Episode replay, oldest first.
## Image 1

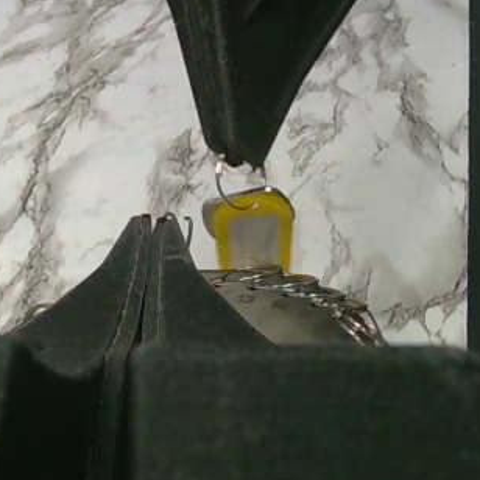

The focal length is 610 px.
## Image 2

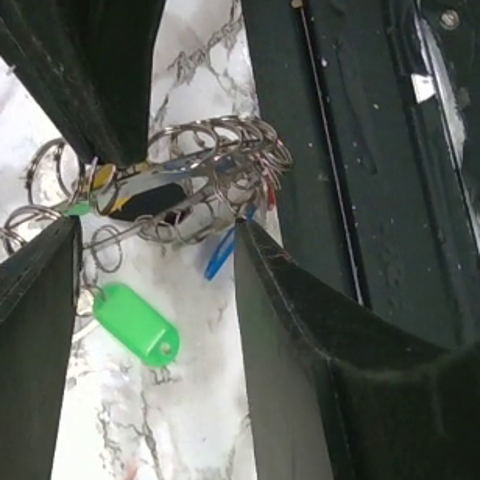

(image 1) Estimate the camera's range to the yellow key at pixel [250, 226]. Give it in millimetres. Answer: I'd estimate 166 millimetres.
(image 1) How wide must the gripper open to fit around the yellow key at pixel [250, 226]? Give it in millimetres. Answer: It measures about 25 millimetres.
